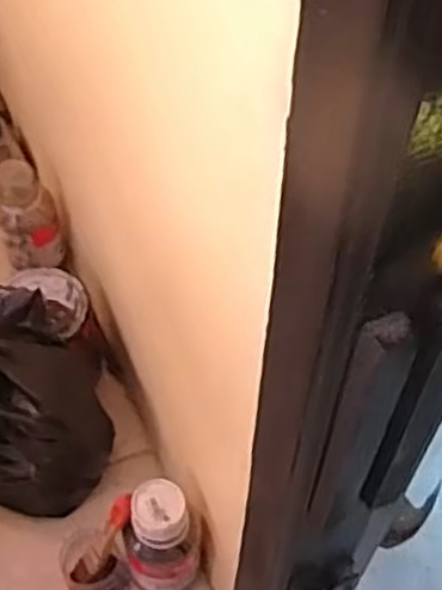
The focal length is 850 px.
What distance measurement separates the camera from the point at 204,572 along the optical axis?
2.788 feet

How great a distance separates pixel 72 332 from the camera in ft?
2.945

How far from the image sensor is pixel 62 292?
923 mm

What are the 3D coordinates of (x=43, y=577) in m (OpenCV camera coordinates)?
(-0.180, 0.287, 0.828)

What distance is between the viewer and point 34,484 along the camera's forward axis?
2.746 ft

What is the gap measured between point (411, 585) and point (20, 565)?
397 mm

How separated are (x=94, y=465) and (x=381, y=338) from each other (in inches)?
23.12

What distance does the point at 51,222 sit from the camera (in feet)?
3.344

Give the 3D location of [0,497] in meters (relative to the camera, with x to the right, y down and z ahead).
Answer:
(-0.236, 0.216, 0.878)

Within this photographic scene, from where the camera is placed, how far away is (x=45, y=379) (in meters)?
0.839

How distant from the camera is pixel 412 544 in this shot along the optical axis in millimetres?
876

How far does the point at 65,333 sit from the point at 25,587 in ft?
0.873

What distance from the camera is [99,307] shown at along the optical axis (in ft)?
3.280

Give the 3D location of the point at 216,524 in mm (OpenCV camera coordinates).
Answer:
(-4, 233, 846)

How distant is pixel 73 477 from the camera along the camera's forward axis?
0.853 m
